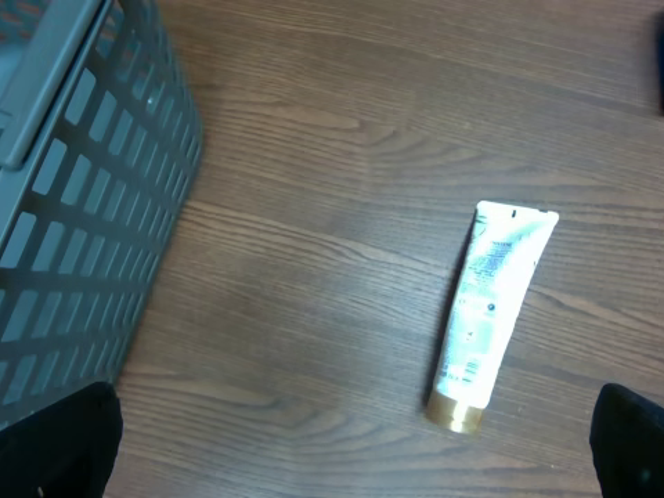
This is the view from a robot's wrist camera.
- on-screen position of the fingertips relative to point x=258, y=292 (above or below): below
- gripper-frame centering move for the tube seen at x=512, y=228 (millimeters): right 152, down 96
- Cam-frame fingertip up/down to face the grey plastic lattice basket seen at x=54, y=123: up
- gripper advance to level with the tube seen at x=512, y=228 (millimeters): 319
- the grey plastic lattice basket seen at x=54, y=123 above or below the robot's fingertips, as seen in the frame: above
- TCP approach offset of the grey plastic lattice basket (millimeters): 123
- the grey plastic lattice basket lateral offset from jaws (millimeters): left 126
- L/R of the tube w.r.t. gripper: right
